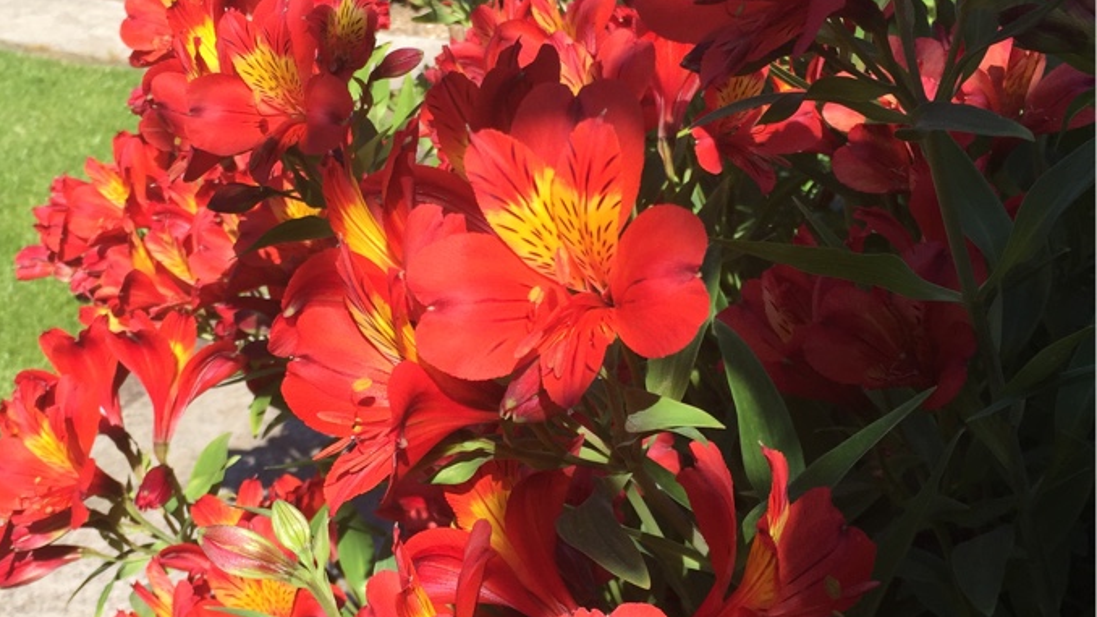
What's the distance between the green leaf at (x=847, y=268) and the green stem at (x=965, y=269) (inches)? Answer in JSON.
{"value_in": 1.2}
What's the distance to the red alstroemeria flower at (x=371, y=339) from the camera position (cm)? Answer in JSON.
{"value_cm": 53.8}
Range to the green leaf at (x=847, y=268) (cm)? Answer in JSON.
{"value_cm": 53.8}
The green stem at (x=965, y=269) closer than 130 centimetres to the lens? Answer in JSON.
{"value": true}
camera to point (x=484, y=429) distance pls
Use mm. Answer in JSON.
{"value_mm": 533}
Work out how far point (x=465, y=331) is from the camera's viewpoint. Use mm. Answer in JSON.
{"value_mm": 515}
